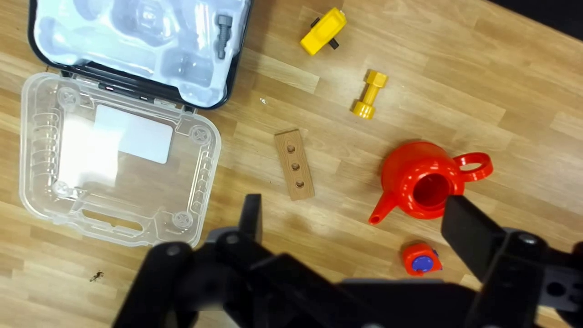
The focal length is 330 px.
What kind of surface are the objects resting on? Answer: They are resting on a light brown wooden surface with visible planks.
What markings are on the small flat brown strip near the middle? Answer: A row of round holes
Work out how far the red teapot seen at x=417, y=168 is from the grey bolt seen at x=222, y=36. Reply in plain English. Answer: I get 317 mm.
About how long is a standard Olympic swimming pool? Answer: An Olympic swimming pool is 50 metres long.
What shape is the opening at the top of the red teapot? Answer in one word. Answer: Round
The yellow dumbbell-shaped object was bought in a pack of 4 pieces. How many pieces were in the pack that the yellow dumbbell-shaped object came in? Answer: The pack had 4 pieces.
